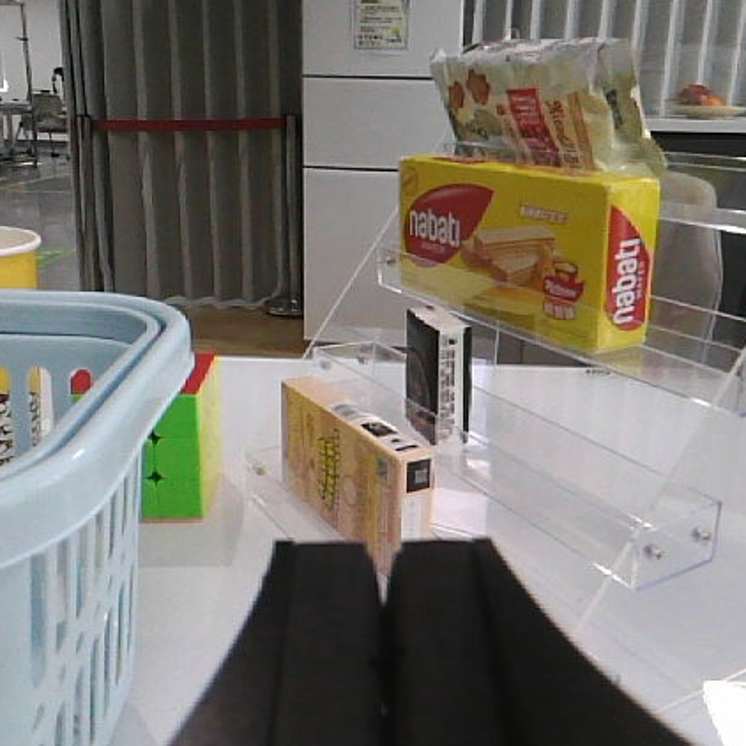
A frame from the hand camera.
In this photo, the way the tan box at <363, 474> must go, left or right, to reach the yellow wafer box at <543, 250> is right.
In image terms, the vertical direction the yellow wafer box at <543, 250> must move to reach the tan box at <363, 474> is down.
